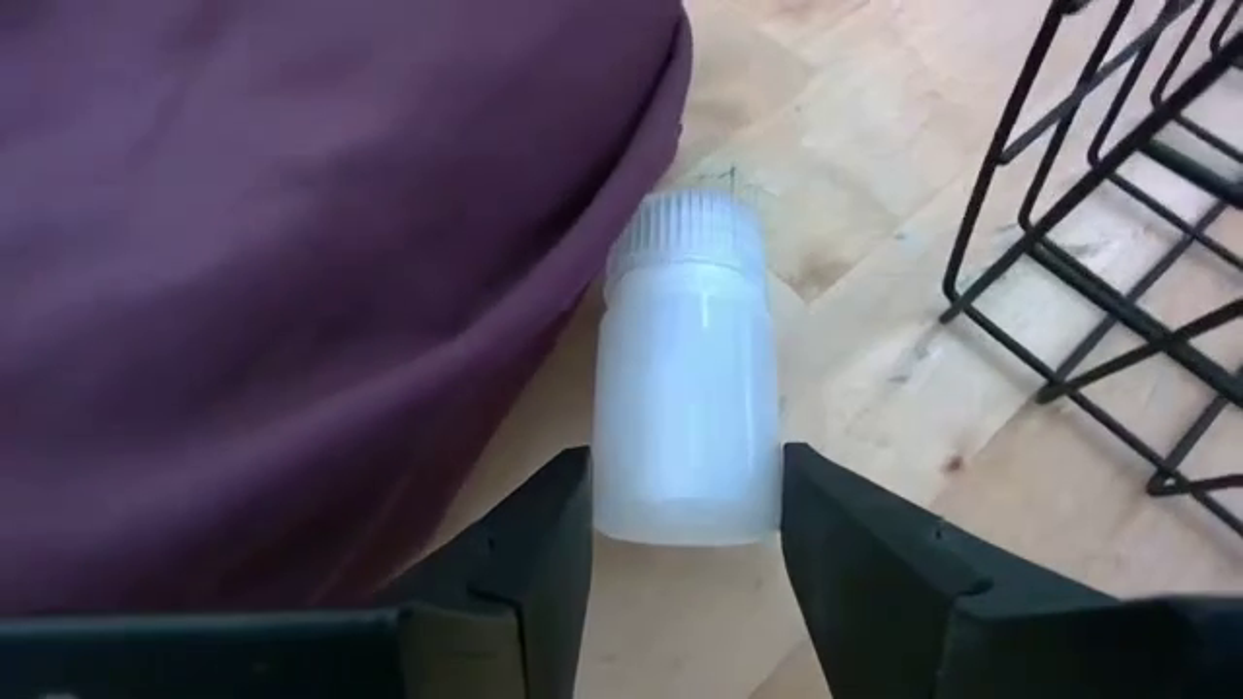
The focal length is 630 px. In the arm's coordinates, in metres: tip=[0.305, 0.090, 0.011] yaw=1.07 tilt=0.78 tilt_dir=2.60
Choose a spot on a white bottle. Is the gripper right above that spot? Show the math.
White bottle: at (678, 389)
Where the gripper would land: (685, 465)
Error right in the picture: about -0.002 m
Error up in the picture: about 0.010 m
Picture right, in the arm's axes = (cos(yaw), sin(yaw)) = (cos(1.07), sin(1.07)) = (0.480, 0.877)
Picture up, in the arm's axes = (-sin(yaw), cos(yaw)) = (-0.877, 0.480)
Move = error right * picture right + error up * picture up = -0.002 * (0.480, 0.877) + 0.010 * (-0.877, 0.480) = (-0.010, 0.003) m
Target = tip + move = (0.305, 0.090) + (-0.010, 0.003) = (0.295, 0.093) m
Distance to move = sqrt((-0.010)^2 + 0.003^2) = 0.010 m
Lined up (within 0.02 m)? 0.010 < 0.02, so yes
